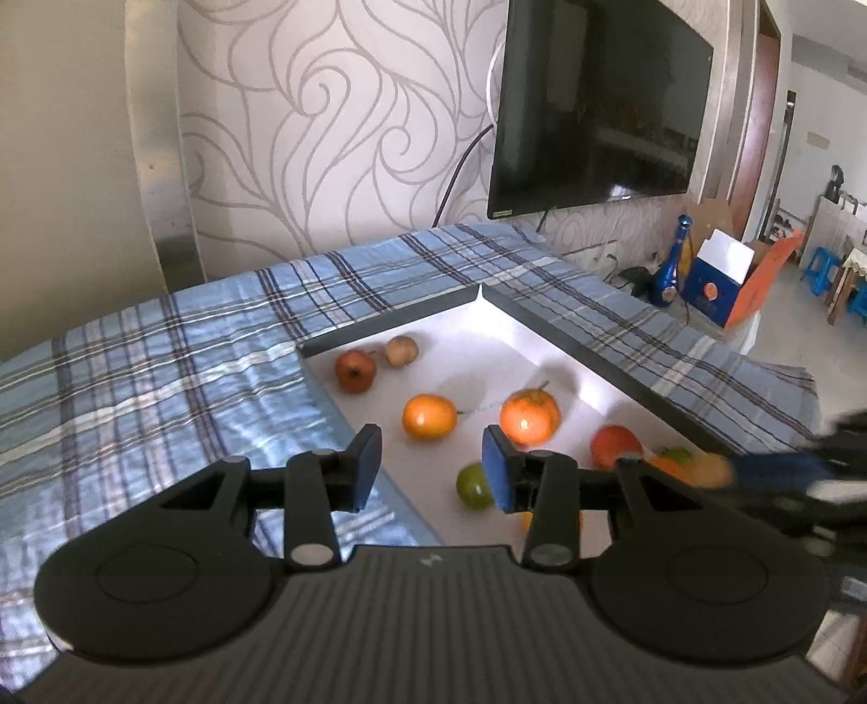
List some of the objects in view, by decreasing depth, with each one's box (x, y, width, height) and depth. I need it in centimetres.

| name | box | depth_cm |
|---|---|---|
| brown cardboard box | [678, 199, 56, 82] | 122.7 |
| blue bottle | [649, 214, 44, 94] | 114.6 |
| blue and orange box | [682, 233, 121, 95] | 109.0 |
| black television | [488, 0, 225, 219] | 65.3 |
| white shallow box | [302, 286, 425, 271] | 34.0 |
| brown round fruit | [385, 335, 34, 32] | 31.0 |
| brown round fruit | [334, 349, 43, 45] | 28.4 |
| orange fruit | [402, 394, 55, 46] | 24.7 |
| orange fruit | [500, 388, 61, 58] | 24.3 |
| orange fruit | [590, 426, 53, 45] | 22.5 |
| green fruit | [659, 447, 35, 19] | 21.6 |
| green fruit | [456, 462, 38, 48] | 20.9 |

